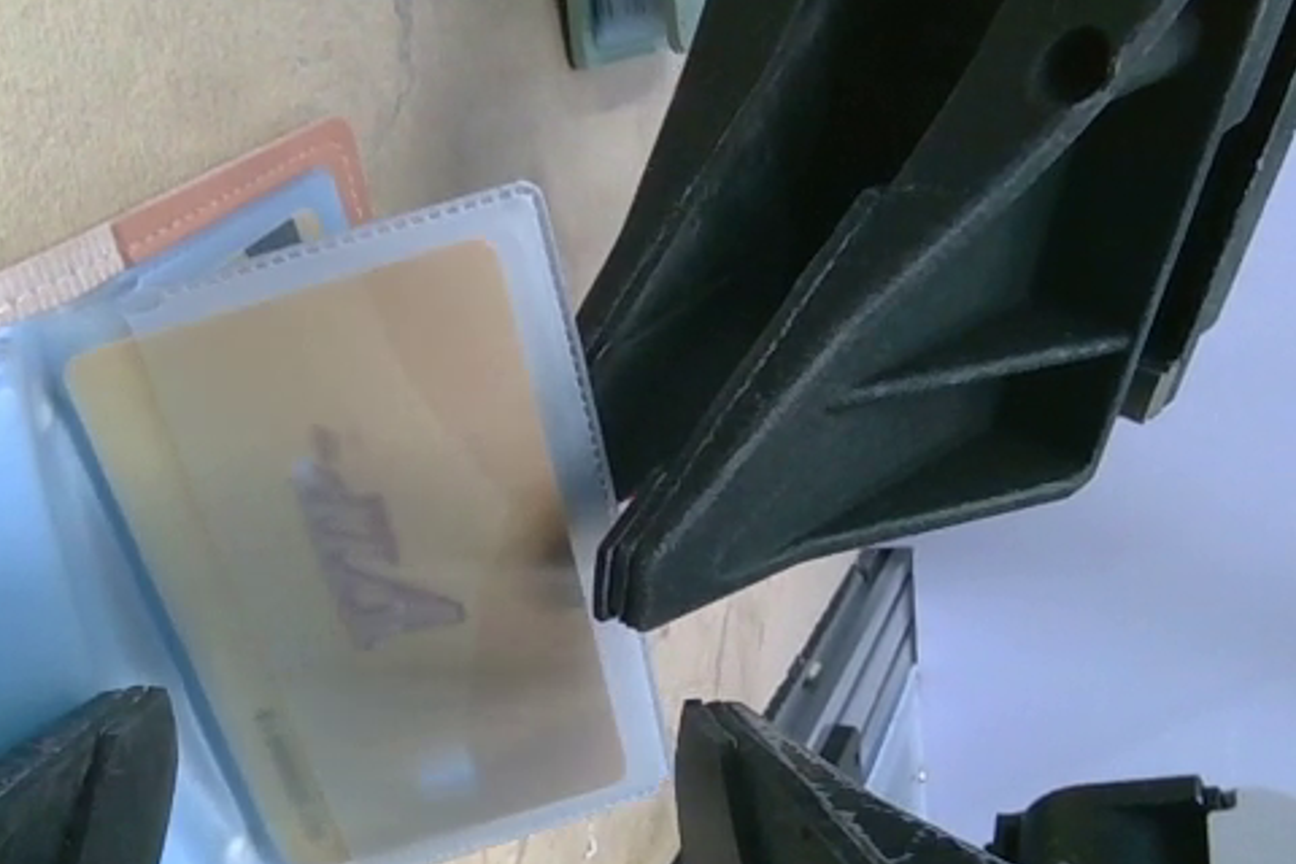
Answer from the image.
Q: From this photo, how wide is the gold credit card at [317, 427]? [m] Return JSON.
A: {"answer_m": 0.053}
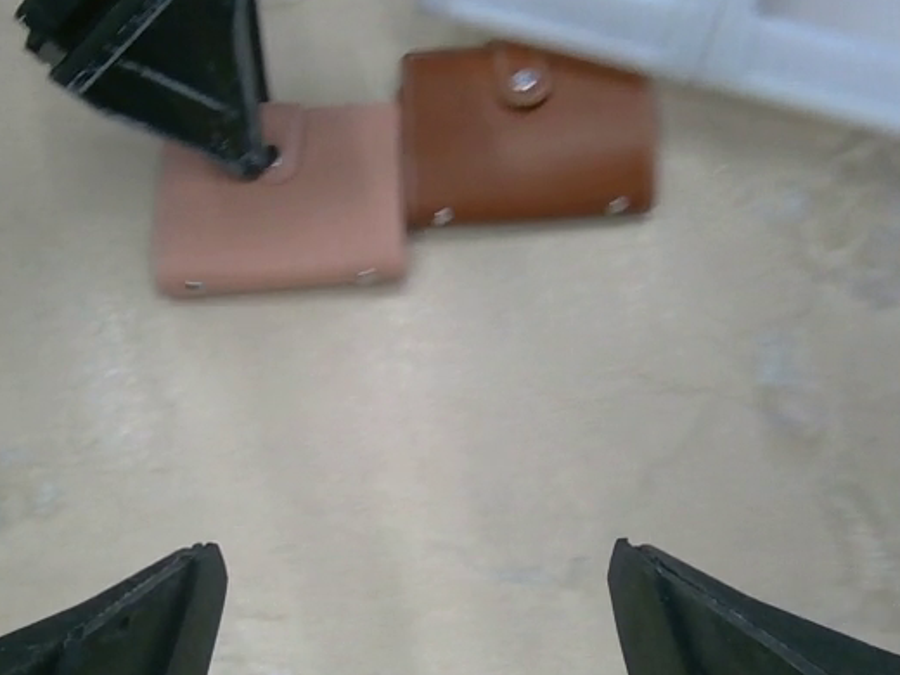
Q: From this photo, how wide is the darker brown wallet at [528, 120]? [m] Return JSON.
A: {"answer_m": 0.074}
